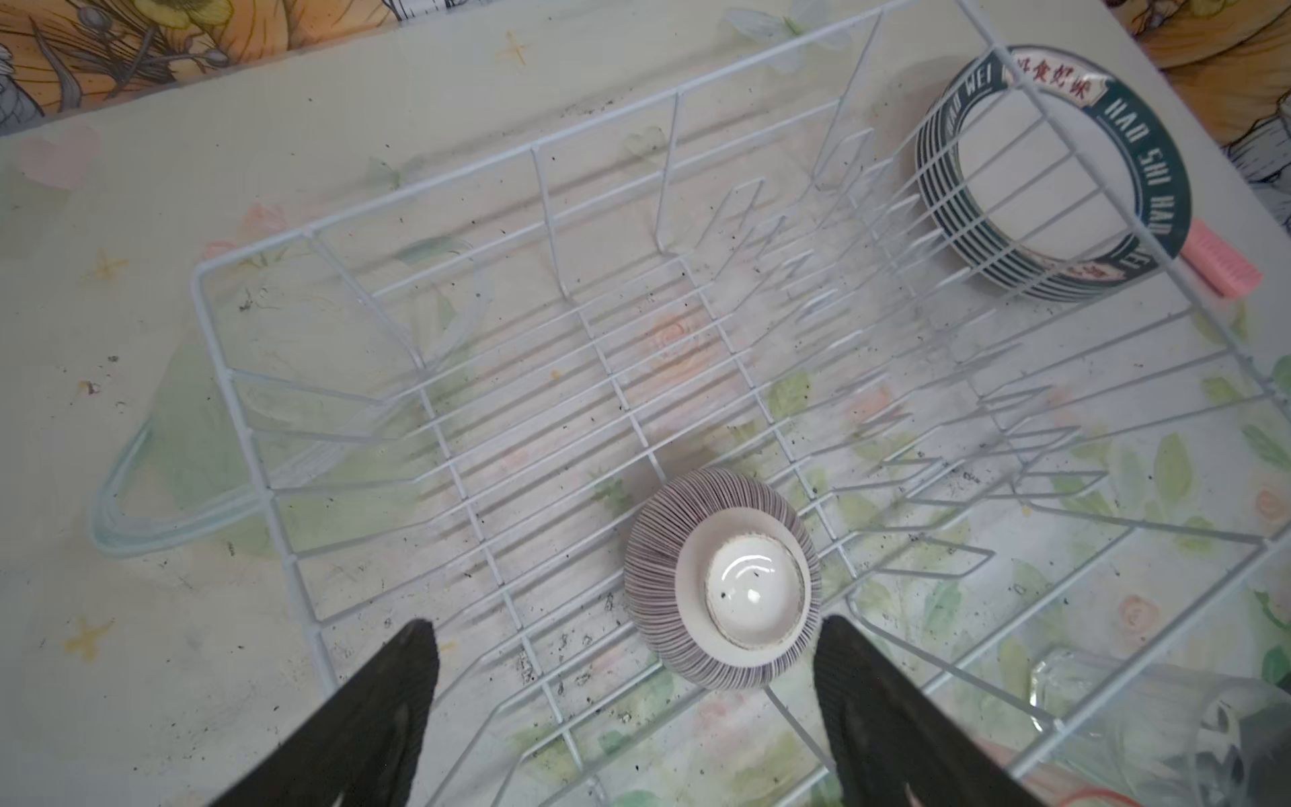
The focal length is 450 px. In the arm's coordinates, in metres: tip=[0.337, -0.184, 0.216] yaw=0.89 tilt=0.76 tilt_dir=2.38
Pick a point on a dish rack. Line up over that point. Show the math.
Dish rack: at (696, 261)
Spot straight below the gripper: (600, 574)
Offset right in the image ~ 0.071 m
Offset up in the image ~ 0.208 m
Image right, in the arm's axes = (cos(yaw), sin(yaw)) = (cos(0.89), sin(0.89)) = (0.629, 0.777)
Image up, in the arm's axes = (-sin(yaw), cos(yaw)) = (-0.777, 0.629)
Move = offset right * image right + offset up * image up = 0.071 * (0.629, 0.777) + 0.208 * (-0.777, 0.629) = (-0.117, 0.186) m
New position = tip + move = (0.337, -0.184) + (-0.117, 0.186) = (0.220, 0.002) m
Distance to move = sqrt((-0.117)**2 + 0.186**2) = 0.220 m
Lined up to begin with (within 0.02 m)? 0.220 >= 0.02, so no
